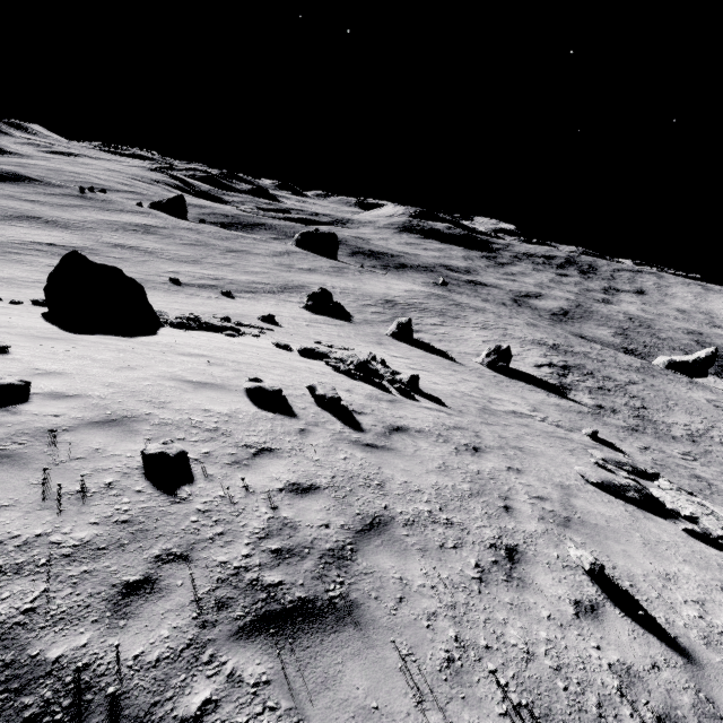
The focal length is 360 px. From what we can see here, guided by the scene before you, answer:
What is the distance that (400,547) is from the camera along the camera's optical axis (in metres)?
4.72

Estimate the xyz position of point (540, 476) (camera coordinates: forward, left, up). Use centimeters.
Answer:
(902, -447, -286)

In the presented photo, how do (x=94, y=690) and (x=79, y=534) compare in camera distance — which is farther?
(x=79, y=534)

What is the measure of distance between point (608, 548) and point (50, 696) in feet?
25.2

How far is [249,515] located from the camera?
171 inches

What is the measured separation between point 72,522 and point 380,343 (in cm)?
2642

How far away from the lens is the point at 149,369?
26.2 feet

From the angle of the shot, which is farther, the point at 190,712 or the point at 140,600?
the point at 140,600

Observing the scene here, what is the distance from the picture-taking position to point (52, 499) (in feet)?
12.0

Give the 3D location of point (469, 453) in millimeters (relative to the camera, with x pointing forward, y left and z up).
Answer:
(8945, -2670, -2278)

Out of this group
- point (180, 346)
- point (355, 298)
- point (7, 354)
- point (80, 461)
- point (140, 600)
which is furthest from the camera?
point (355, 298)

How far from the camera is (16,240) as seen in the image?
4438cm

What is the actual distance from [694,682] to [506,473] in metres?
4.41

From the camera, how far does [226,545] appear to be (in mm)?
3838

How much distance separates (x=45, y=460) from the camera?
418 cm

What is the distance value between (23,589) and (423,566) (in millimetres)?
3889

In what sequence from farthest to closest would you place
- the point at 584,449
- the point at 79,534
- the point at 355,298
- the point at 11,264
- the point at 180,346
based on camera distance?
the point at 355,298 > the point at 11,264 > the point at 584,449 > the point at 180,346 > the point at 79,534

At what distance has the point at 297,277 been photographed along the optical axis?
57.3 meters

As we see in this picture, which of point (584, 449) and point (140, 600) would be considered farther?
point (584, 449)

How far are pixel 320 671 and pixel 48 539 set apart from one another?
2.67 metres

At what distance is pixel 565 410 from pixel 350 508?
22.3 metres

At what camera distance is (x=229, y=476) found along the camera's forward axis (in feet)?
16.3

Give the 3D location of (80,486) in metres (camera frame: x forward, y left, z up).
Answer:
(3.96, 3.08, -1.37)
